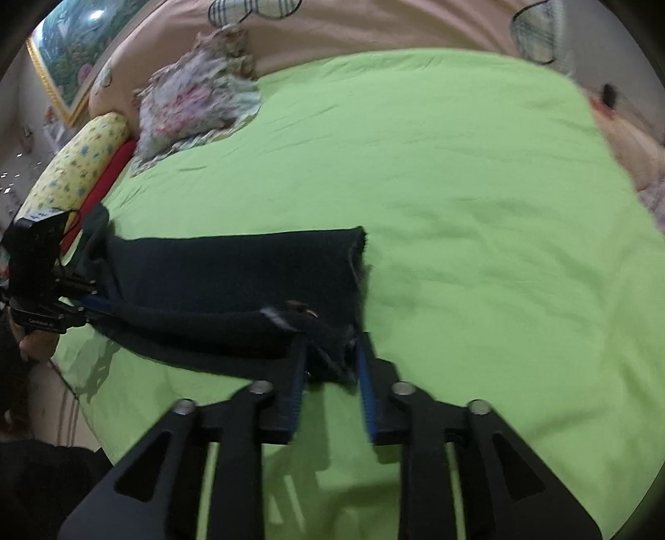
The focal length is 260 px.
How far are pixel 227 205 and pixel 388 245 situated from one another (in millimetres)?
199

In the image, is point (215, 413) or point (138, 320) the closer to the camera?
point (215, 413)

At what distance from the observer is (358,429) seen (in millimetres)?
113

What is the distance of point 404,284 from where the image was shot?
0.510 feet

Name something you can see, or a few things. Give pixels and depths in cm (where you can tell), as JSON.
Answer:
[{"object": "yellow bolster", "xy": [79, 161]}, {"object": "pink quilt", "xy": [374, 24]}, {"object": "pants", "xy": [232, 266], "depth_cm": 19.0}, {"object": "floral cloth", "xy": [195, 104], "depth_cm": 39.3}]

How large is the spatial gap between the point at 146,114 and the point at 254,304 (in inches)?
27.20

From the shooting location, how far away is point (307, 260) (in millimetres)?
162

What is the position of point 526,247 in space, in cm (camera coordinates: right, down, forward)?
(13.7, -1.8, 14.0)

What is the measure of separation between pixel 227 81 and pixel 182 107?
118 millimetres

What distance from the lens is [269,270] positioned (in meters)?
0.172

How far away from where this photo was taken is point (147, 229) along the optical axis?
343 mm

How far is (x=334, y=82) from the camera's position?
36.2 cm

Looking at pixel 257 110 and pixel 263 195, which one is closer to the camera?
pixel 263 195

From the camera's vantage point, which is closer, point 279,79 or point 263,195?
point 263,195

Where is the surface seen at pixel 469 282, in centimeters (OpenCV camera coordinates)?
(8.6, 0.5, 14.3)

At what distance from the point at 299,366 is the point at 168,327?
14.1cm

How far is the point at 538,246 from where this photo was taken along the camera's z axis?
0.137 m

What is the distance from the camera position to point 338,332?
5.03 inches
